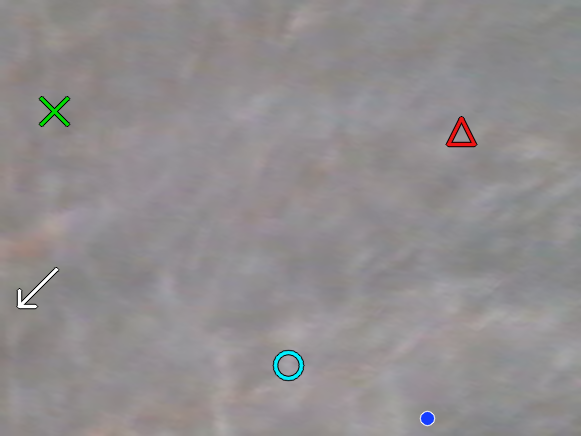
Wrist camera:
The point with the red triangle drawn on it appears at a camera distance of 33.2 cm.
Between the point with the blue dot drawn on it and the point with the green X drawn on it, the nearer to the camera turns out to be the point with the blue dot drawn on it.
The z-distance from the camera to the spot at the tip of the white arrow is 35.2 cm.
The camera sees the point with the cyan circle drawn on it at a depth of 32.0 cm.
